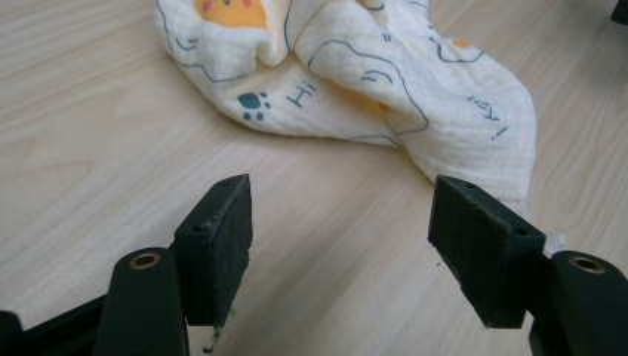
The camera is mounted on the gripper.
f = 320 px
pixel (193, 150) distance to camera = 13.4 cm
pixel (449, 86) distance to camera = 15.8 cm
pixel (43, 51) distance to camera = 13.8 cm
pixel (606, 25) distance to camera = 26.0 cm
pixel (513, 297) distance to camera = 7.0 cm
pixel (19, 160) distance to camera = 11.8 cm
